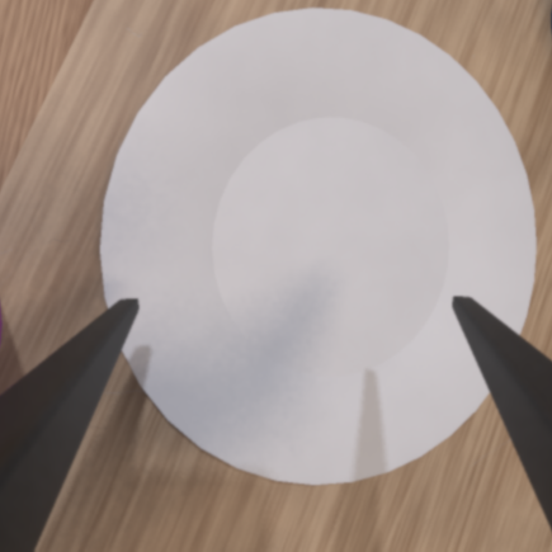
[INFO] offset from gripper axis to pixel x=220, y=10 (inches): left by 1.3; up by 3.4
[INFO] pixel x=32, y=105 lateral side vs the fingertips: left
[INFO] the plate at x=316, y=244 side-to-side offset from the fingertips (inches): right by 0.4
